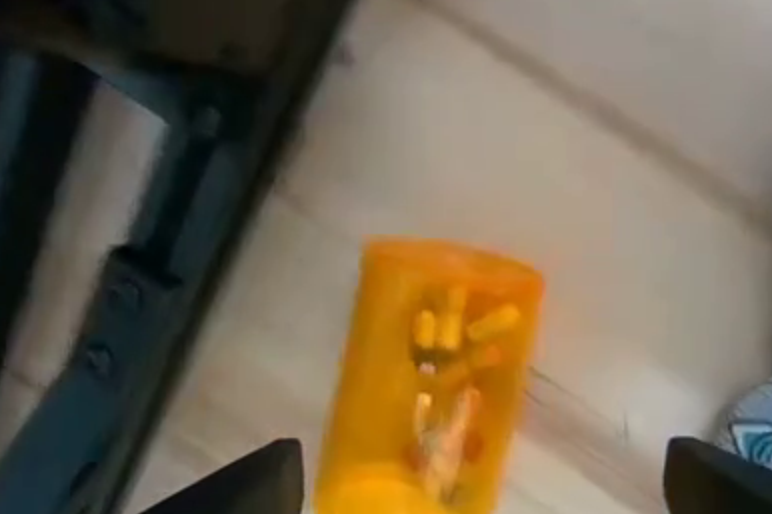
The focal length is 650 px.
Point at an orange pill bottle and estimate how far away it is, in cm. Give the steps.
Pixel: (419, 431)
Opposite edges: (337, 398), (511, 433)
Span in the image = sqrt((511 - 337)^2 + (433 - 398)^2) = 177 px
Real span ≈ 3.8 cm
Distance = focal length * real span / span in the image = 650 * 3.8 / 177 = 14.0 cm
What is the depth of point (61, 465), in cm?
16.0
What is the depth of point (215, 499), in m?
0.080
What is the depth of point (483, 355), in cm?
13.1
